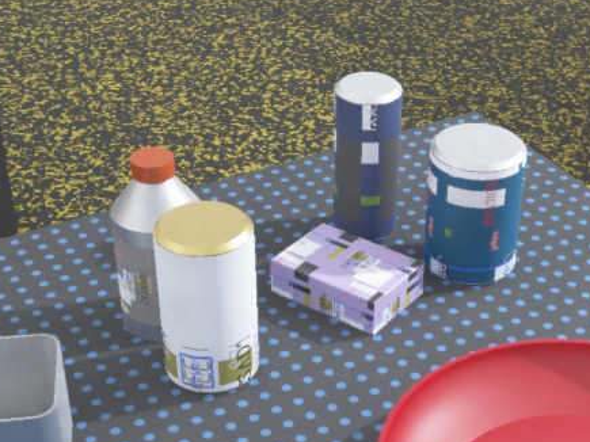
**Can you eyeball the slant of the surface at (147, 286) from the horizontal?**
90°

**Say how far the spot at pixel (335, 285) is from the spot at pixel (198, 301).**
14cm

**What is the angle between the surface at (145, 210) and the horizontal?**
54°

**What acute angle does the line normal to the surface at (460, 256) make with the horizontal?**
0°

